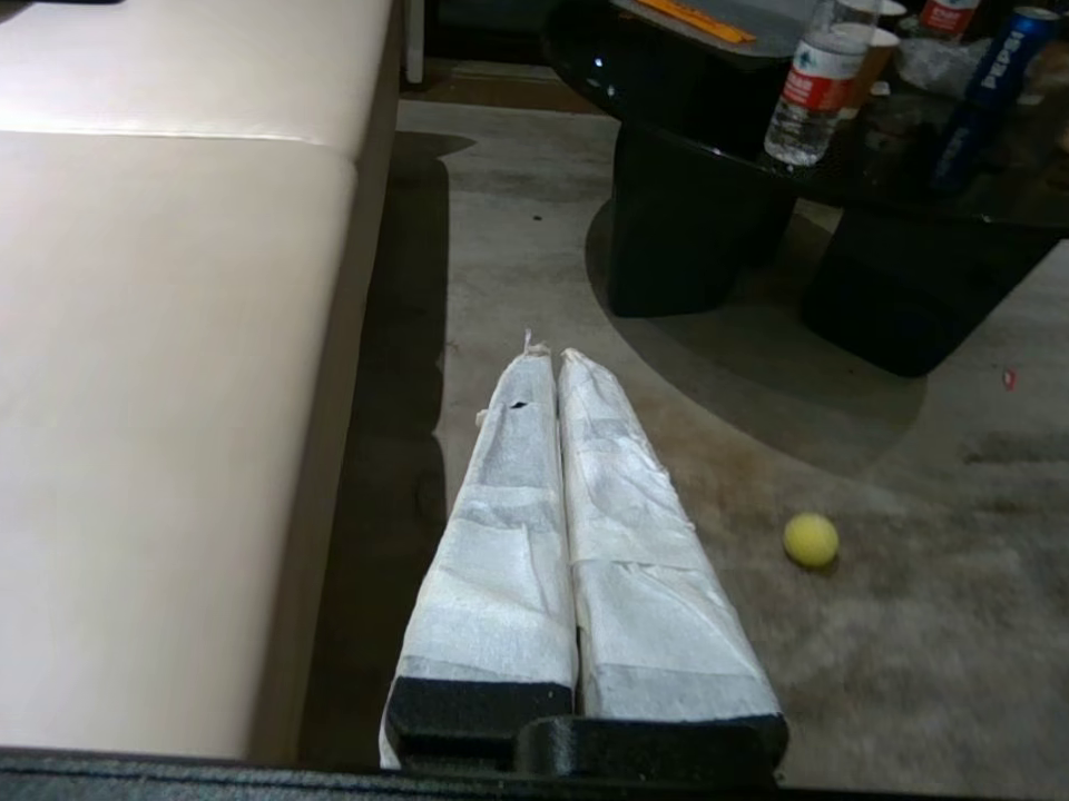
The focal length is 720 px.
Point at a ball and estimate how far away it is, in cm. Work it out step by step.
Pixel: (811, 539)
Opposite edges: (810, 512), (810, 571)
Span in pixels = 571 − 512 = 59 px
Real span ≈ 7.5 cm
Distance from the camera = focal length × real span / span in pixels = 720 × 7.5 / 59 = 91.5 cm
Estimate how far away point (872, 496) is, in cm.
104.0
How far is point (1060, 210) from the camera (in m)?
0.78
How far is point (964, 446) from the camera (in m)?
1.14
